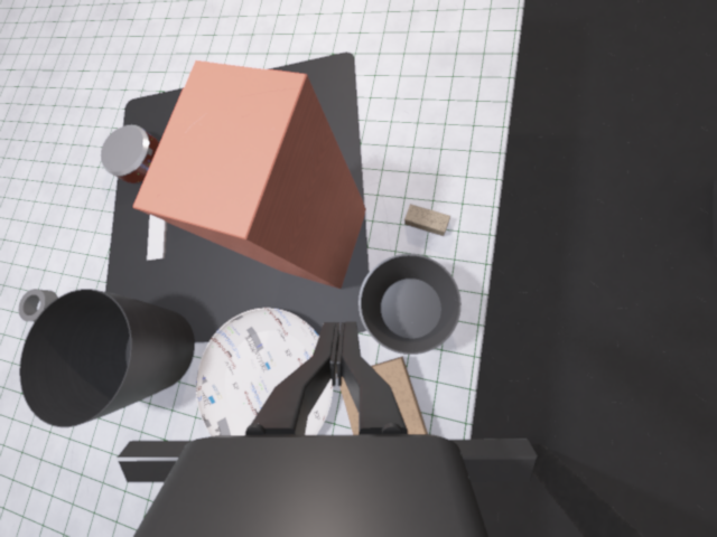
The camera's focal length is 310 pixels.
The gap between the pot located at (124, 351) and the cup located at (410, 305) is 23.3 cm.
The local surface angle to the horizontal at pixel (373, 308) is 80 degrees.
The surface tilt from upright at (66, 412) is 6 degrees.
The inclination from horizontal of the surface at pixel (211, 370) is 33 degrees.
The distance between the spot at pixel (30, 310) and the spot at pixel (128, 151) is 29.0 cm.
